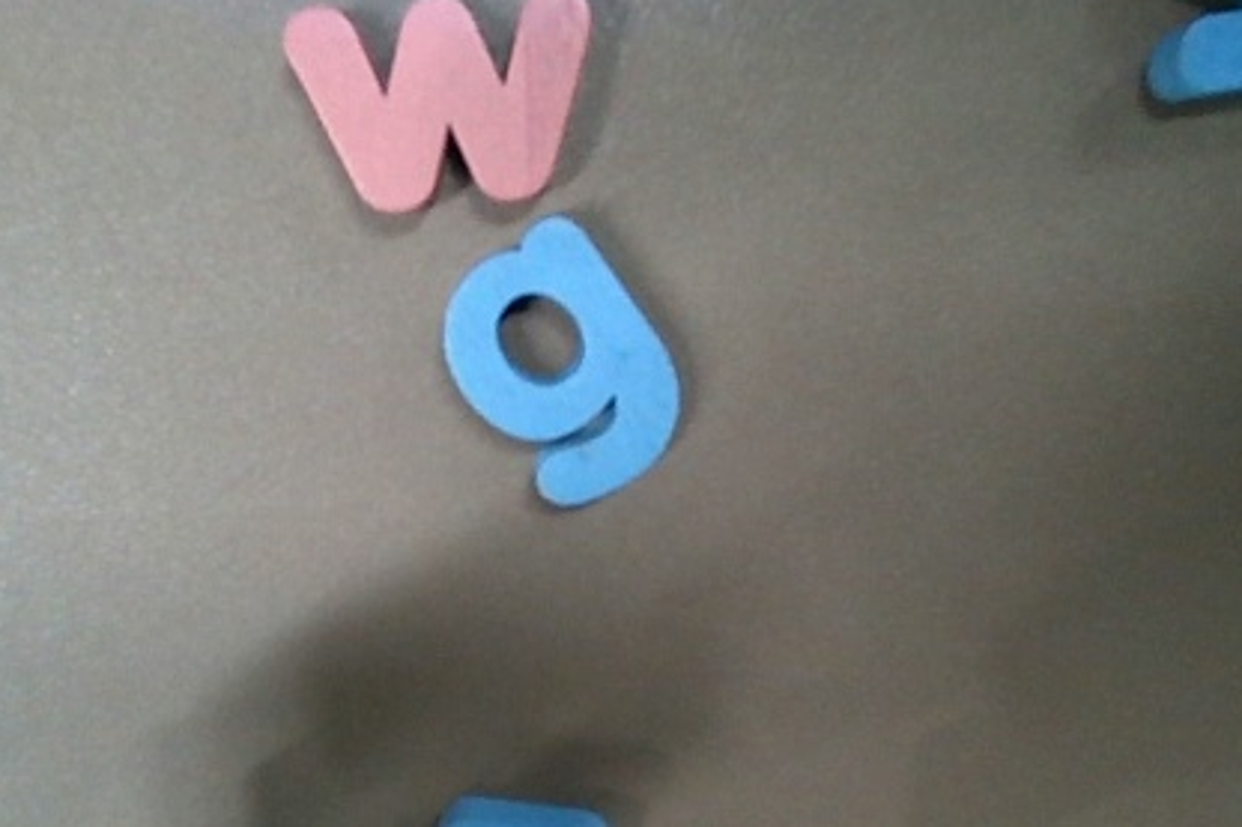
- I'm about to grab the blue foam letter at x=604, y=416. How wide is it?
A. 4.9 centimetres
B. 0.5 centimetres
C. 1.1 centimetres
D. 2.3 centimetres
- D. 2.3 centimetres
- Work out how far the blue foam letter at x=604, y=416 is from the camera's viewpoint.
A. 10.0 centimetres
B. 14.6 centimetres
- B. 14.6 centimetres
